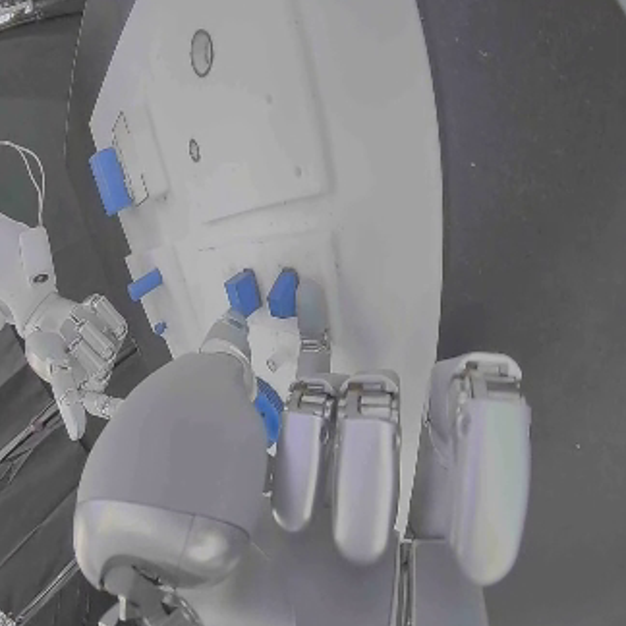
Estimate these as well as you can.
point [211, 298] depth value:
211 millimetres
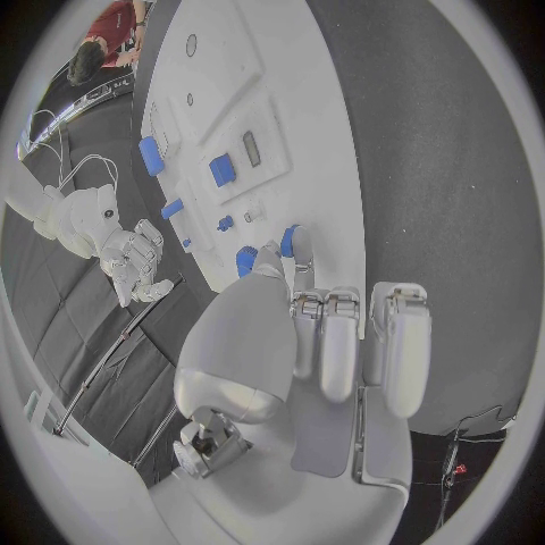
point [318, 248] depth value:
141 millimetres
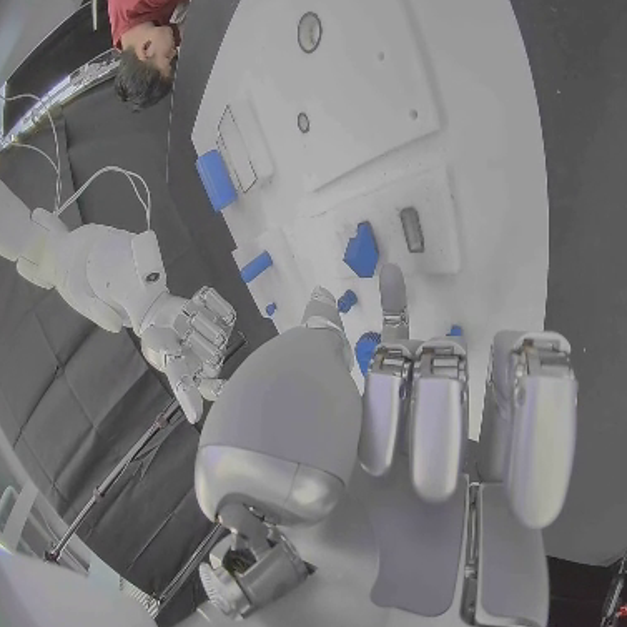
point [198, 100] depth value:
255 millimetres
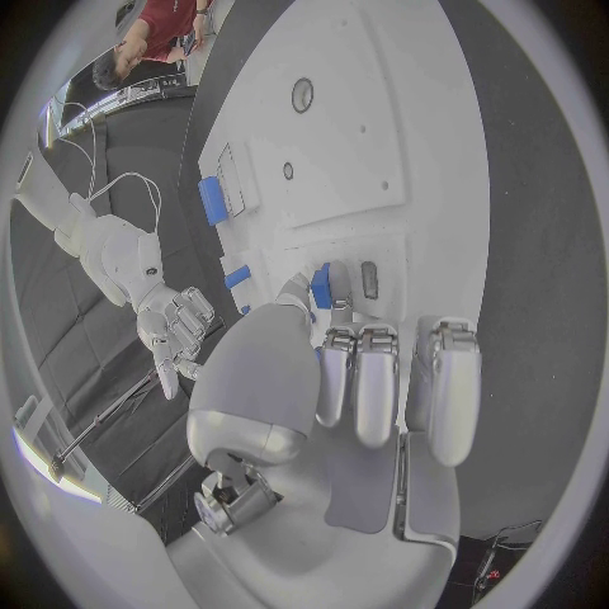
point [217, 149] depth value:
204 millimetres
